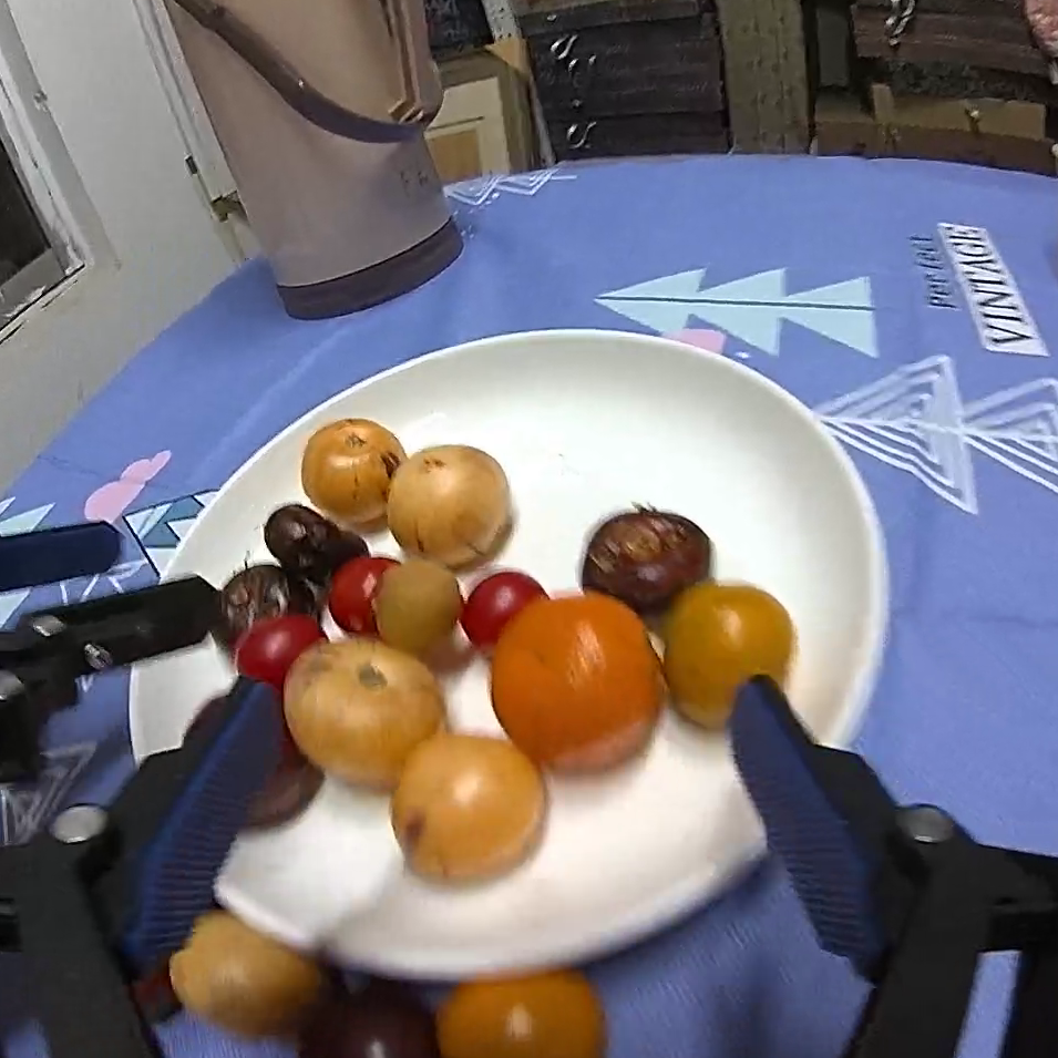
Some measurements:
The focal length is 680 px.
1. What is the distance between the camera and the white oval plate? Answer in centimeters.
About 28.3 centimetres from the camera.
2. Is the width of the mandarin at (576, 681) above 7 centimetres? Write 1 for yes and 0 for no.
0
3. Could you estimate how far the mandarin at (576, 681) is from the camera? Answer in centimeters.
Roughly 16.2 centimetres from the viewpoint.
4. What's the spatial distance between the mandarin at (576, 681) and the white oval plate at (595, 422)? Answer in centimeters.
~14.5 centimetres
